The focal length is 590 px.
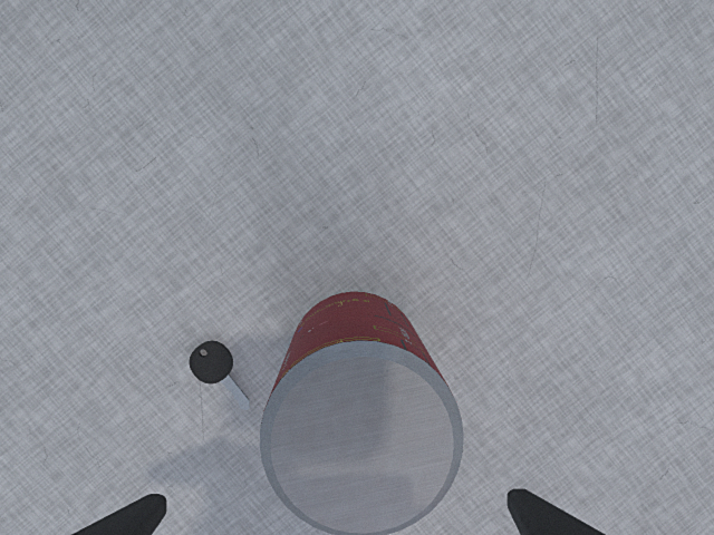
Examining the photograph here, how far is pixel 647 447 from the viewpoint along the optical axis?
31.8cm

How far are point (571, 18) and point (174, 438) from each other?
0.295m

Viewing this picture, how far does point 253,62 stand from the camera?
29.3 centimetres

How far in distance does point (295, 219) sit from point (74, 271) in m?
0.116

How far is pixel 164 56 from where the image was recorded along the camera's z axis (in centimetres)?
29.2

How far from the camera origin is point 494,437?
0.315m

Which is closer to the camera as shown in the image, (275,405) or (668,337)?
(275,405)

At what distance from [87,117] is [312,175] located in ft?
0.378

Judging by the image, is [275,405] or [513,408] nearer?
[275,405]

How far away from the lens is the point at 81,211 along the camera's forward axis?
29.8 centimetres

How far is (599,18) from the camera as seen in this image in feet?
0.969

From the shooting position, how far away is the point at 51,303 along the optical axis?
0.303m

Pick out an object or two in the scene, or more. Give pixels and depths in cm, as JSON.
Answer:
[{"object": "can", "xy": [359, 420], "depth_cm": 18.7}, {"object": "key", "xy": [216, 369], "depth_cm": 30.5}]

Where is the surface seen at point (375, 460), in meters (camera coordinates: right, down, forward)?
(0.006, 0.061, 0.188)

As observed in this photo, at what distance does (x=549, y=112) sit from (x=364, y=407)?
0.191 meters

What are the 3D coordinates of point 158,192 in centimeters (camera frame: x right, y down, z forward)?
(-10.0, -3.8, 29.8)

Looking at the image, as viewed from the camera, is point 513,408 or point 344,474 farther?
point 513,408

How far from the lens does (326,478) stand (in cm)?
18.8
